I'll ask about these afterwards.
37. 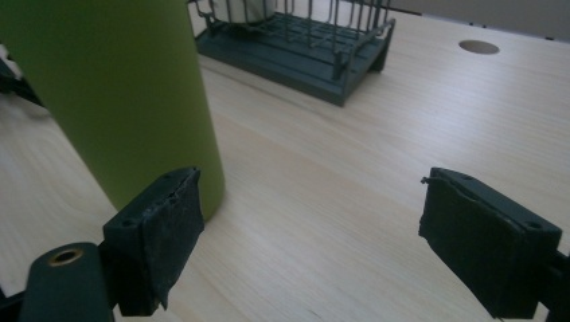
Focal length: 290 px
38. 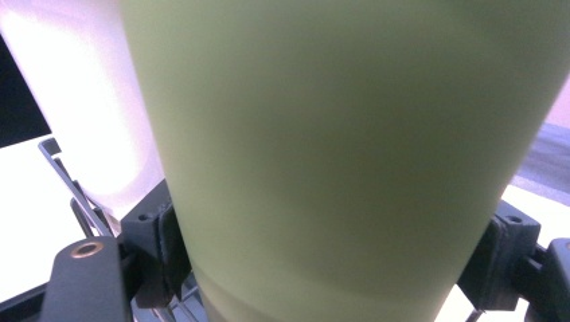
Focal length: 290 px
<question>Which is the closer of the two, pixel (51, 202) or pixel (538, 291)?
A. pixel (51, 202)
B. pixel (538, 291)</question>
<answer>B</answer>
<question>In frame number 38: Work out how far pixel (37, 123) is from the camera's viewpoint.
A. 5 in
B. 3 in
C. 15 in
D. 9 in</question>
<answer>C</answer>
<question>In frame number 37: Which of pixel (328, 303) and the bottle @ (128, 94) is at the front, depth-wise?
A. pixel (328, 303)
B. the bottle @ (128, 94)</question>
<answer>B</answer>
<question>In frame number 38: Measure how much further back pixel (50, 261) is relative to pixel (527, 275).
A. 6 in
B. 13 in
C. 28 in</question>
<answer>A</answer>
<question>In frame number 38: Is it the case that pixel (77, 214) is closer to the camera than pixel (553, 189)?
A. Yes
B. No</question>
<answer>A</answer>
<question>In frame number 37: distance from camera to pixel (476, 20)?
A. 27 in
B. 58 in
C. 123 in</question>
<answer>B</answer>
